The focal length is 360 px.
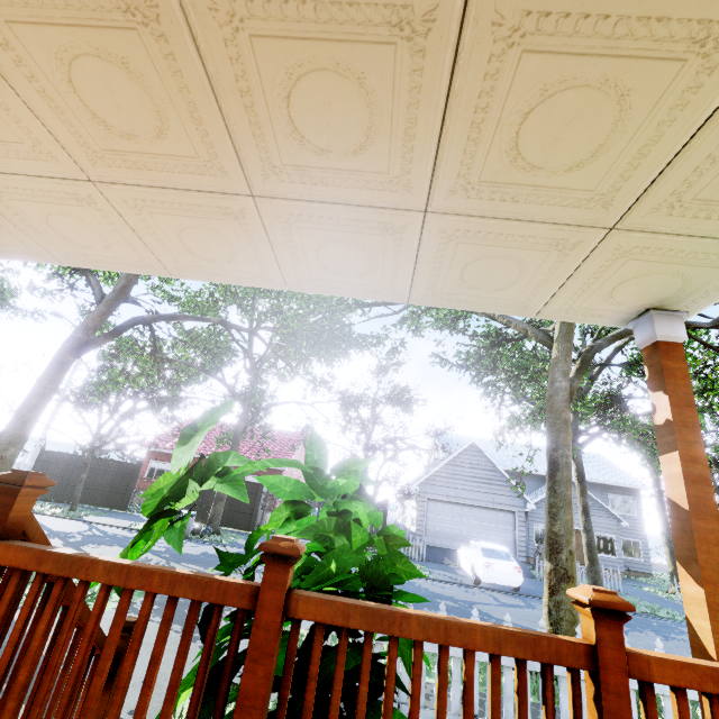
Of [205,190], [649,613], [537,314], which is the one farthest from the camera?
[649,613]

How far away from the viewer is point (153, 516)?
6.29 ft

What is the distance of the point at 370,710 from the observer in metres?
1.86

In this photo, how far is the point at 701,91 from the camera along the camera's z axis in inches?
51.6

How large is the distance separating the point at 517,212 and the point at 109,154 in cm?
223

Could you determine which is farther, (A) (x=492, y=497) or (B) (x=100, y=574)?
(A) (x=492, y=497)

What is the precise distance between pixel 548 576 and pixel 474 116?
7.52 m

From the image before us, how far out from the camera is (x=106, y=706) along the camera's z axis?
6.67ft

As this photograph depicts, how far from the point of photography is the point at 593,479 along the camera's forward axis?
91.4ft

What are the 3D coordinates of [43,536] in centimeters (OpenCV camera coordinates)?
(-133, 74, 151)

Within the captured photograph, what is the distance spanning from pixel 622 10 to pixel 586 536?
1928 cm

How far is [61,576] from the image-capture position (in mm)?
1273

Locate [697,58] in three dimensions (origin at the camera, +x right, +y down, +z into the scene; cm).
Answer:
(115, -103, 123)

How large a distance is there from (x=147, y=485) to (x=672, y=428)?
95.9ft

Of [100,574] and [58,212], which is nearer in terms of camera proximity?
[100,574]

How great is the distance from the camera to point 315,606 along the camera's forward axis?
1.21 metres

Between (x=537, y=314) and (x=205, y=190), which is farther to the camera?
(x=537, y=314)

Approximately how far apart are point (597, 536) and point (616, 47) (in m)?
30.4

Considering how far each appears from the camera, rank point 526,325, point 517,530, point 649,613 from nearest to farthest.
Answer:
point 526,325
point 649,613
point 517,530

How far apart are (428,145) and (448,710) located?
19.5 feet

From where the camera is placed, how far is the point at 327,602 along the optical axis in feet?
3.97

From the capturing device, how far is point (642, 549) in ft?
86.7

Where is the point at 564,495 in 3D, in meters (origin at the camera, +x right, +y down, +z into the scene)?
(3.84, 2.56, 6.73)
